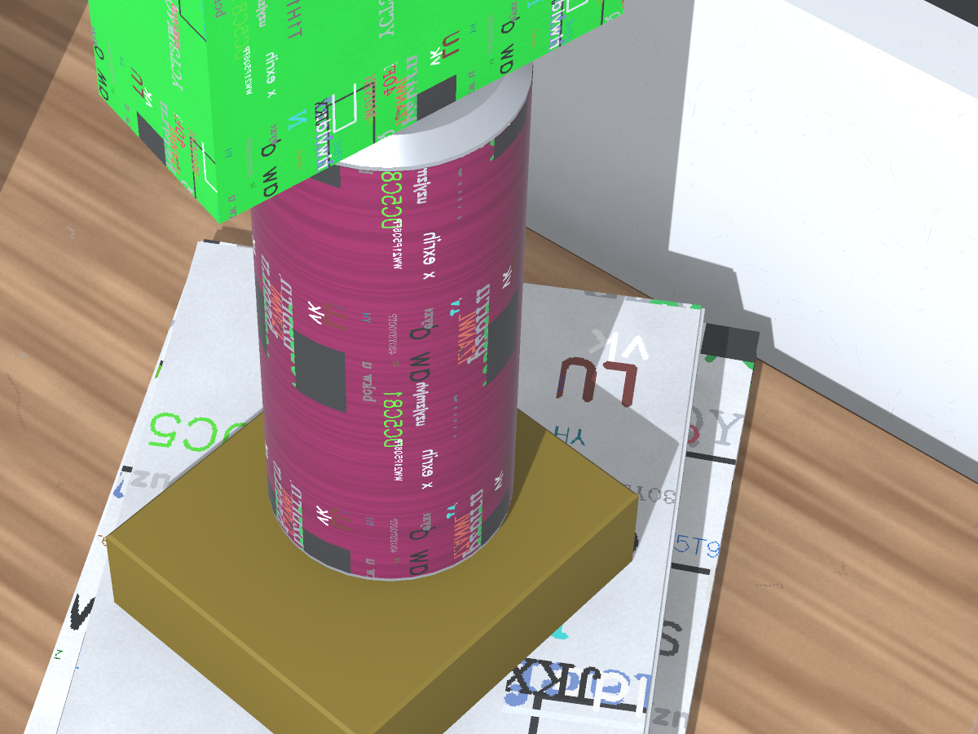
farther from camera: point (435, 719) or point (15, 312)? point (15, 312)
I need the actual distance from the can located at (398, 339) to point (124, 40), not the on-screen one. (Unit: centimetres) about 9 centimetres
Quick check: how far is point (15, 312) from point (196, 37) (centimetres)? about 29 centimetres
Measure the straight-line distance from point (523, 367) to point (408, 704). (Unit: centimetres) about 12 centimetres
For this image, determine the depth of the can located at (398, 339). (Unit: centimetres) about 54 centimetres
